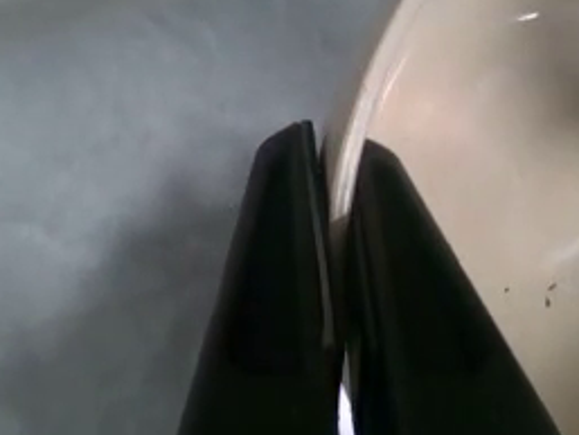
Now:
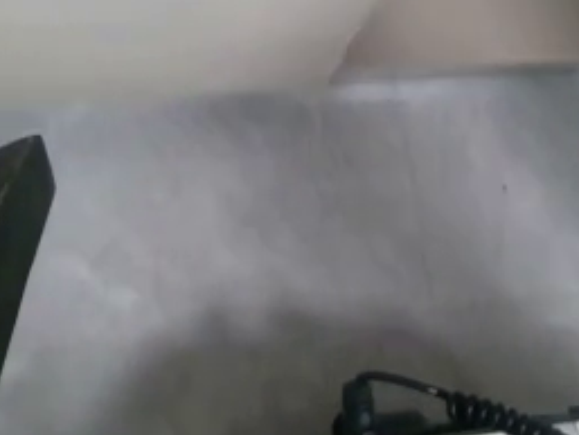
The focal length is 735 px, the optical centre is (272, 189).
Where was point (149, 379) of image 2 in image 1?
[142, 337]
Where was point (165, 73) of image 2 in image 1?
[45, 4]
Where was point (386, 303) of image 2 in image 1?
hidden
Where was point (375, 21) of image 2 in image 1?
out of view
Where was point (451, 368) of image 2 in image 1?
hidden
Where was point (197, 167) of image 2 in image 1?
[141, 84]
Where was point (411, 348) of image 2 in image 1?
hidden
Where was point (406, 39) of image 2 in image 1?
out of view
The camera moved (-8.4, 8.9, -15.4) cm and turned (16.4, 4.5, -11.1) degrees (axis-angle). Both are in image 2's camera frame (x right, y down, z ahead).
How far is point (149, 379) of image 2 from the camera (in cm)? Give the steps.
Match in image 1: (142, 337)
Lens distortion: small
With the camera's turn undone = (142, 337) rotated by (-16.4, -4.5, 11.1) degrees = (13, 541)
Parallax in y = 541 - 379 = 162 px
Pixels from centre = 541 - 189 = 352 px
Depth = (focal length * move down - pixels from centre * move ahead) / parallax = (735 * 8.9 - 352 * (-15.4)) / 162 = (6541.5 - (-5420.8)) / 162 = 11962.3 / 162 = 73.8 cm
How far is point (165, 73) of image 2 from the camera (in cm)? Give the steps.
Match in image 1: (45, 4)
Lens distortion: small
With the camera's turn undone = (45, 4) rotated by (-16.4, -4.5, 11.1) degrees = (10, 170)
Parallax in x = 10 - 165 = -155 px
Pixels from centre = 10 - 272 = -262 px
Depth = (focal length * move right - pixels from centre * move ahead) / parallax = (735 * (-8.4) - (-262) * (-15.4)) / (-155) = (-6174 - 4034.8) / (-155) = -10208.8 / (-155) = 65.9 cm
